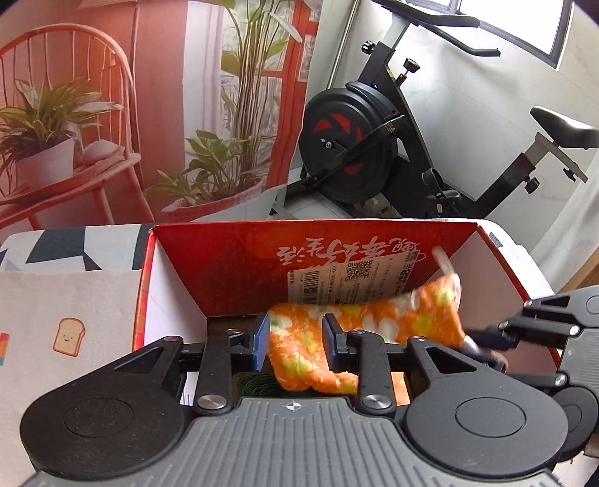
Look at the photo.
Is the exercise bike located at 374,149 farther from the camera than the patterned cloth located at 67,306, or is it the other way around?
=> That would be the exercise bike.
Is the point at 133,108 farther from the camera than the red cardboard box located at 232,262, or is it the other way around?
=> That would be the point at 133,108.
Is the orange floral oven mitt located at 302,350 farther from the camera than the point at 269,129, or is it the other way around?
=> That would be the point at 269,129.
